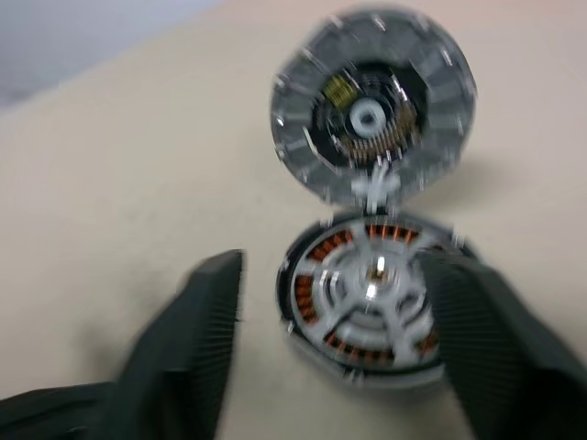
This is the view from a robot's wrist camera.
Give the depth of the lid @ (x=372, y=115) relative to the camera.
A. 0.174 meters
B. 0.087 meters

A

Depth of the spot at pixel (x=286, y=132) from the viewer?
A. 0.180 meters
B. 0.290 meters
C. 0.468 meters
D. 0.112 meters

A

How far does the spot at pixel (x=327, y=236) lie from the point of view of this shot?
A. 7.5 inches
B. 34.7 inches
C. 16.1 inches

A

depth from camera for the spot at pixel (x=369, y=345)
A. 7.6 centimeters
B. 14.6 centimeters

B

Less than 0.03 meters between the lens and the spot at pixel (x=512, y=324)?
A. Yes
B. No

B

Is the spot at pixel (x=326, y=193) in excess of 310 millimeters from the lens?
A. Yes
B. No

B

